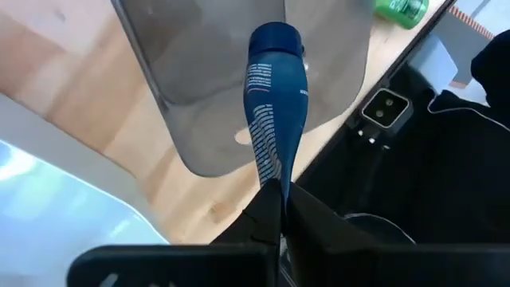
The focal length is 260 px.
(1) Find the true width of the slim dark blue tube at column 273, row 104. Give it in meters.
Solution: 0.027 m
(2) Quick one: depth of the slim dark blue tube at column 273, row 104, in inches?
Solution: 4.4 in
